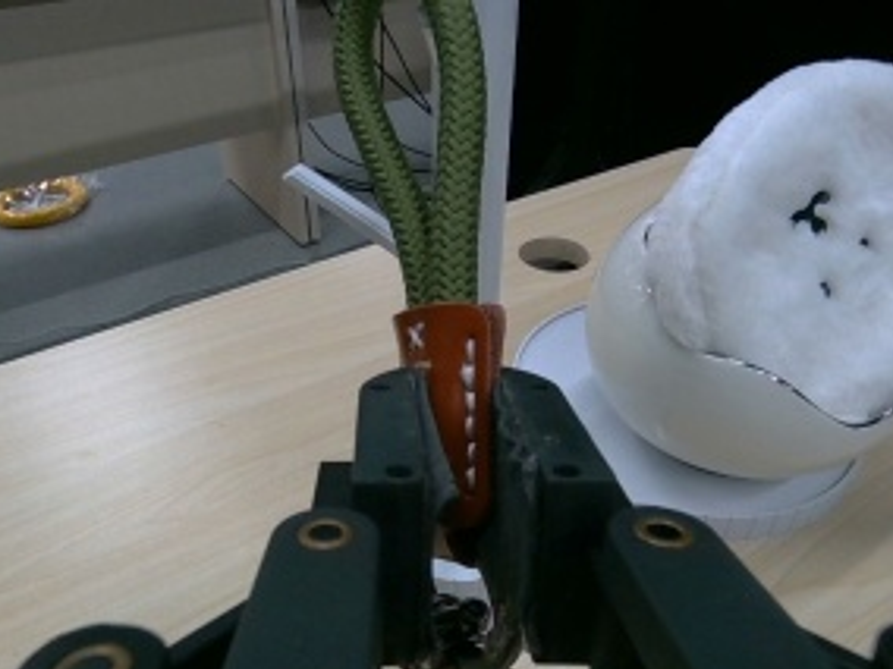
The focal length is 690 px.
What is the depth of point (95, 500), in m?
0.317
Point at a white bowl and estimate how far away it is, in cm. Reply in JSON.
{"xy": [709, 406], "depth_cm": 25.3}
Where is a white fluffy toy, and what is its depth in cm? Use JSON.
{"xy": [841, 259], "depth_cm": 25.9}
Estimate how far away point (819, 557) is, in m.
0.284
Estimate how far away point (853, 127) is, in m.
0.255
